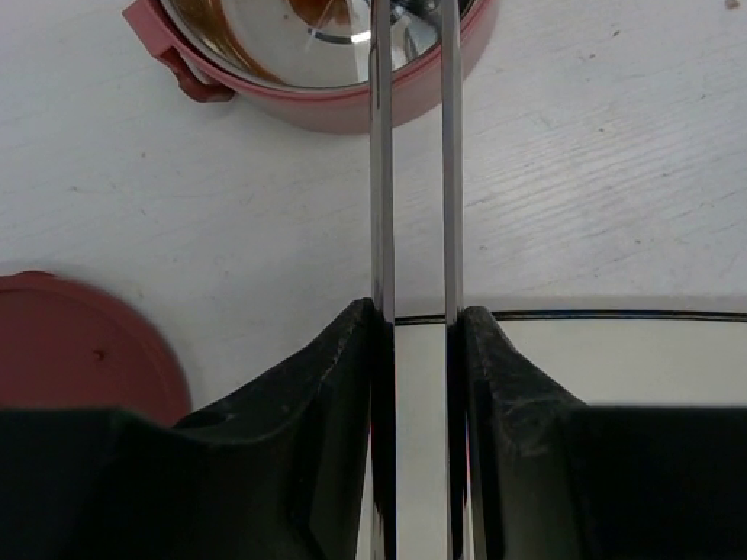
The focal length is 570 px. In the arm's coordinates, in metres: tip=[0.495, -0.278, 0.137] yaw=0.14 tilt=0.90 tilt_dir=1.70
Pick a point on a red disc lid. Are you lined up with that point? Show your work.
Red disc lid: at (70, 346)
Going straight down, the gripper lands at: (430, 292)
Error right in the image ≈ -0.170 m
Error up in the image ≈ -0.025 m
Image right, in the arm's axes = (cos(yaw), sin(yaw)) = (cos(0.14), sin(0.14)) = (0.990, 0.140)
Image up, in the arm's axes = (-sin(yaw), cos(yaw)) = (-0.140, 0.990)
Move = error right × image right + error up × image up = -0.170 × (0.990, 0.140) + (-0.025) × (-0.140, 0.990) = (-0.165, -0.049) m
New position = tip + move = (0.495, -0.278) + (-0.165, -0.049) = (0.330, -0.327) m
Length of the move = √((-0.165)² + (-0.049)²) = 0.172 m
Lined up (within 0.02 m)? 0.172 ≥ 0.02, so no
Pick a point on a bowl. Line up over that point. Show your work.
Bowl: at (206, 16)
Going straight down, the gripper lands at: (430, 292)
Error right in the image ≈ -0.094 m
Error up in the image ≈ 0.117 m
Image right, in the arm's axes = (cos(yaw), sin(yaw)) = (cos(0.14), sin(0.14)) = (0.990, 0.140)
Image up, in the arm's axes = (-sin(yaw), cos(yaw)) = (-0.140, 0.990)
Move = error right × image right + error up × image up = -0.094 × (0.990, 0.140) + 0.117 × (-0.140, 0.990) = (-0.109, 0.103) m
New position = tip + move = (0.495, -0.278) + (-0.109, 0.103) = (0.386, -0.175) m
Length of the move = √((-0.109)² + 0.103²) = 0.150 m
Lined up before the move (within 0.02 m)? 0.150 ≥ 0.02, so no
